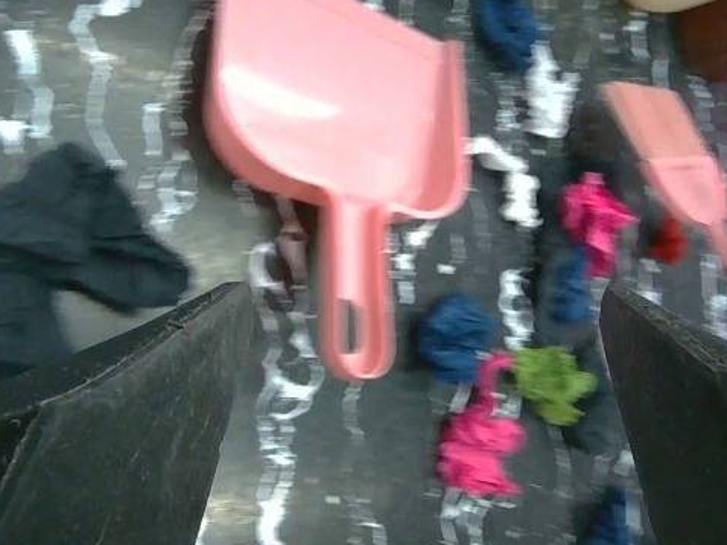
**Rotating the picture 90 degrees counterclockwise, which would sit farther left, the dustpan handle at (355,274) or the pink dustpan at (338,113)?**
the pink dustpan

**When packing items in order from the camera's right side to its left side, would the gripper be packed before the pink dustpan?**
yes

